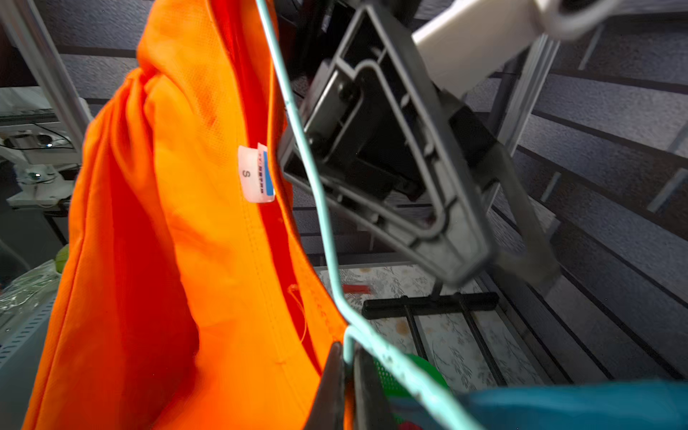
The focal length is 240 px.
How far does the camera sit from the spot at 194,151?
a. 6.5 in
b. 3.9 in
a
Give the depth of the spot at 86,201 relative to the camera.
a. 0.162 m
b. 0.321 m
a
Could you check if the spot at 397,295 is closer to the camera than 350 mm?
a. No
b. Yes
a
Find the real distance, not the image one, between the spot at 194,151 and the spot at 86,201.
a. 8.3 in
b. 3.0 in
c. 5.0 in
b
